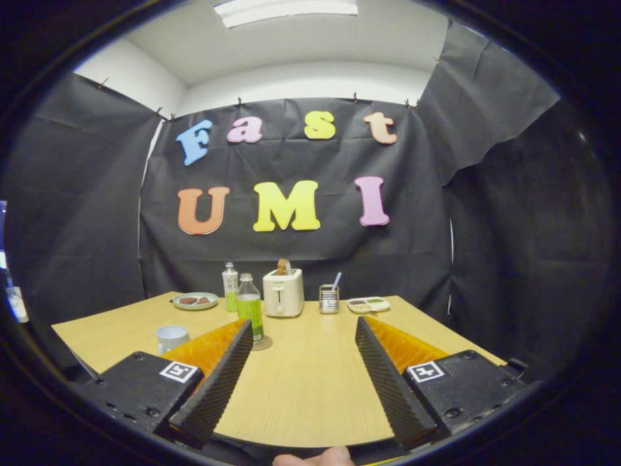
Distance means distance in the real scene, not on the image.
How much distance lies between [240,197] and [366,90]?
4.091 feet

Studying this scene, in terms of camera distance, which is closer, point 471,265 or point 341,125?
point 471,265

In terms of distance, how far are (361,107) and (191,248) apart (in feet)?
4.680

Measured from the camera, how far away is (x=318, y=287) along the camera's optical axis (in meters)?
0.976

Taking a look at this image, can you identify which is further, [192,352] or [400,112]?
[400,112]

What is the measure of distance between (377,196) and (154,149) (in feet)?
4.925

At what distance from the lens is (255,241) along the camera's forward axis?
3.313 feet

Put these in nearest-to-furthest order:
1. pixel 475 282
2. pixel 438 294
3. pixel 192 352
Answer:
pixel 192 352 → pixel 475 282 → pixel 438 294

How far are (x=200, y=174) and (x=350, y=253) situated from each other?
97.1cm

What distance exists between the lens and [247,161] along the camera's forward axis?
3.445 ft

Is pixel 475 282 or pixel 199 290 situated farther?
pixel 199 290

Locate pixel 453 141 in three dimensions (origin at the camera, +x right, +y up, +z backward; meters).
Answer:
(0.739, 0.547, -0.780)

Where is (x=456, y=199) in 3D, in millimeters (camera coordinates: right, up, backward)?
(748, 200, -863)

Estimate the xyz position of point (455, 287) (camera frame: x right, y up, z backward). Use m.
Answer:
(0.767, -0.320, -0.864)

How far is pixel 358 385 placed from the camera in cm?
27.2

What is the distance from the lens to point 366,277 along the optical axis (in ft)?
3.196

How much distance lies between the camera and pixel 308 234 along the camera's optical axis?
1.009 meters

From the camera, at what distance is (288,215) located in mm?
1023

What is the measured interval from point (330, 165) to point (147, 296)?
1406mm

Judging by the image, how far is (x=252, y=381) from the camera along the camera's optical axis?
28.9cm

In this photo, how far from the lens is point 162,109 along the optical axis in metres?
1.019

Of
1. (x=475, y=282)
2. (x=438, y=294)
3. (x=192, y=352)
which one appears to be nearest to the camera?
(x=192, y=352)

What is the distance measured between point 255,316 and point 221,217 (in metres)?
0.712
